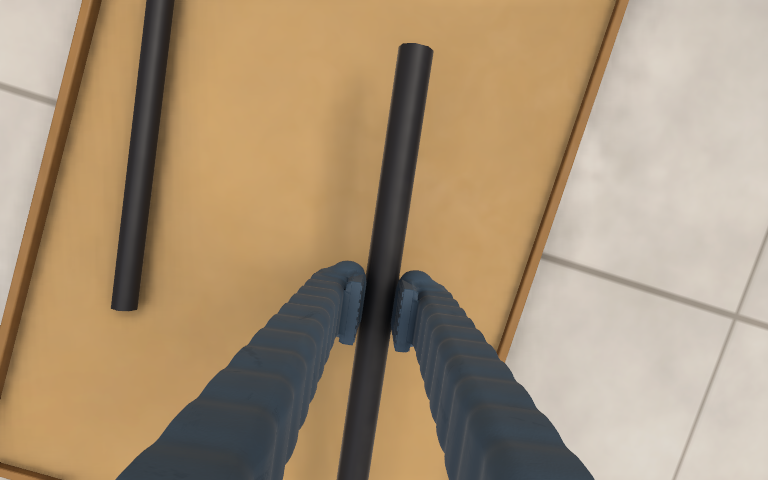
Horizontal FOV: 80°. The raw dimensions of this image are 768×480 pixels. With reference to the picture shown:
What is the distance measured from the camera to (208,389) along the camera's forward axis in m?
0.115

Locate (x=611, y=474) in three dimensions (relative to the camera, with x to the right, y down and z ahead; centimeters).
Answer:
(21.1, 21.8, 42.9)

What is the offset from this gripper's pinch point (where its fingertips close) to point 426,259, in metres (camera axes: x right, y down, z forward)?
(0.039, -0.025, 0.082)

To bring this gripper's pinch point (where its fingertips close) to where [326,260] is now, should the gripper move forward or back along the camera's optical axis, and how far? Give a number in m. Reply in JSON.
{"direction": "forward", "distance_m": 0.081}

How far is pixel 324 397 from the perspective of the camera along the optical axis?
391mm

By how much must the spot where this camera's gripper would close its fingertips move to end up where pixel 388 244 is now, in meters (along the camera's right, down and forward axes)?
(0.006, -0.039, -0.010)

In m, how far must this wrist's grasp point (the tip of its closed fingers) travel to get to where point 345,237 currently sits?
0.095

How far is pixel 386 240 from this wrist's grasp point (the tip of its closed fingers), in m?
0.043

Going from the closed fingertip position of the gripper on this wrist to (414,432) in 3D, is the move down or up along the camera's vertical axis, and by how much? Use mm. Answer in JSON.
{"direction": "down", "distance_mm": 123}

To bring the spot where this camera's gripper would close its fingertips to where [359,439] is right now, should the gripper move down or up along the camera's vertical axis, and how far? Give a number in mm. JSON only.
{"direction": "down", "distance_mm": 91}

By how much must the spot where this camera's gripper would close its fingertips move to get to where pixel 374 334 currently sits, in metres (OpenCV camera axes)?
(-0.003, 0.019, -0.003)

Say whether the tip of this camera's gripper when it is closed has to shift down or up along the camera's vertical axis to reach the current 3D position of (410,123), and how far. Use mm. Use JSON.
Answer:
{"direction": "up", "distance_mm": 113}

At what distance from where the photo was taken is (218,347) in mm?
385

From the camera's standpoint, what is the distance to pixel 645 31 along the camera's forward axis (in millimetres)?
395

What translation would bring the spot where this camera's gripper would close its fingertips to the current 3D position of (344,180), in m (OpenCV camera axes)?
(-0.029, -0.090, 0.075)

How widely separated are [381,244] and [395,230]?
0.013 metres

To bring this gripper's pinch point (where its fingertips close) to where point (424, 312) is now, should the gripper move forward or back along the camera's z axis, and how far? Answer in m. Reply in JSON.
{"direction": "back", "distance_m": 0.059}

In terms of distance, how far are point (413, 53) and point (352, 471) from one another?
0.889ft

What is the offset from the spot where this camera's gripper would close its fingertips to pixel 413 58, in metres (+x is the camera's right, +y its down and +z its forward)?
(0.021, -0.150, -0.023)
